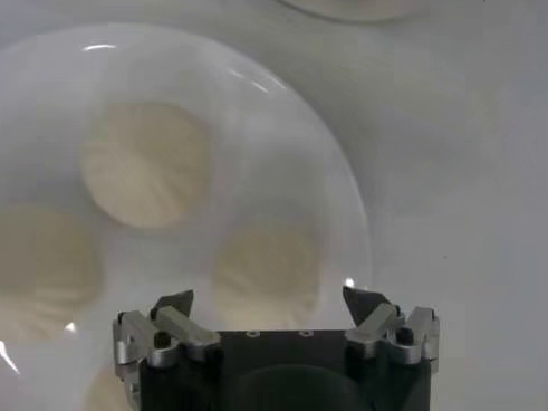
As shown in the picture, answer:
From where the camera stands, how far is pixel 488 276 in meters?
0.338

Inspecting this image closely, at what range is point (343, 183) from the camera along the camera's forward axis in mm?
271

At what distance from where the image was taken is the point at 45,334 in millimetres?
232

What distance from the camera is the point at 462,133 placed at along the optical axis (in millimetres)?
327

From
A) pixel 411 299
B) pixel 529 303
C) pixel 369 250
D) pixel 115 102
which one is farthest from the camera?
pixel 529 303

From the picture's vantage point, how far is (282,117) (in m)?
0.261

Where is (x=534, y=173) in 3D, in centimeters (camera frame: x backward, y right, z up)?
(-35.0, 23.9, 2.9)

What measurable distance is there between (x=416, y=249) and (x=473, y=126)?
120 millimetres

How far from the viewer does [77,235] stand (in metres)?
0.237

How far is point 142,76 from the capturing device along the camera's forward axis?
234 mm

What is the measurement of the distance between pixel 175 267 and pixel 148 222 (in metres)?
0.037

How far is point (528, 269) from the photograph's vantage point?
1.147 ft

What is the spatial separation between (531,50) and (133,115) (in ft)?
1.160

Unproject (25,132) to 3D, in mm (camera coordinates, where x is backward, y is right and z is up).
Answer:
(-218, -154, 45)

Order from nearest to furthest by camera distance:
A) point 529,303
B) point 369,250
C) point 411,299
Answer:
point 369,250, point 411,299, point 529,303

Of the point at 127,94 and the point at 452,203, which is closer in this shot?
the point at 127,94

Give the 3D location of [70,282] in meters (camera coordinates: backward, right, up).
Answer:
(-0.236, -0.136, -0.051)

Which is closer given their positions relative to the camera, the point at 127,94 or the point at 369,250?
the point at 127,94

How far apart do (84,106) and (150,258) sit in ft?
0.355

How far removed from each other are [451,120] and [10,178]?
1.109 feet

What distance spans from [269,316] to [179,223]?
0.316 ft

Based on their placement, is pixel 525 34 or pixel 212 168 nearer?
pixel 212 168

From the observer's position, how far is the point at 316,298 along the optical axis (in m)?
0.280
